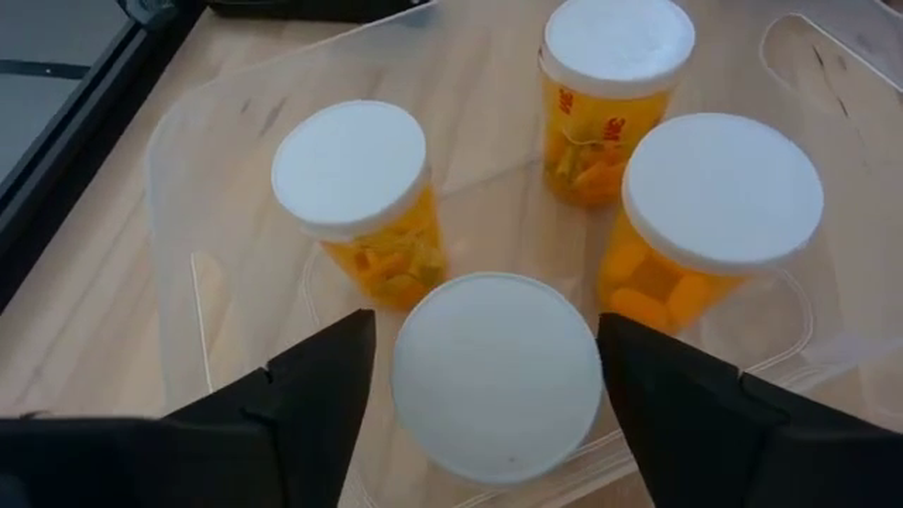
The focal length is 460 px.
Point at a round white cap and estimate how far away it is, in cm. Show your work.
Position in the image: (349, 161)
Endpoints: (285, 206), (419, 128)
Size in the image = sqrt((419 - 285)**2 + (206 - 128)**2) = 155 px
Physical size ~ 4.2 cm
Distance = focal length * physical size / size in the image = 460 * 4.2 / 155 = 12.5 cm
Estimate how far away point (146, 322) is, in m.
0.186
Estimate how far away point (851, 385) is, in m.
0.154
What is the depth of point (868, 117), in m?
0.205
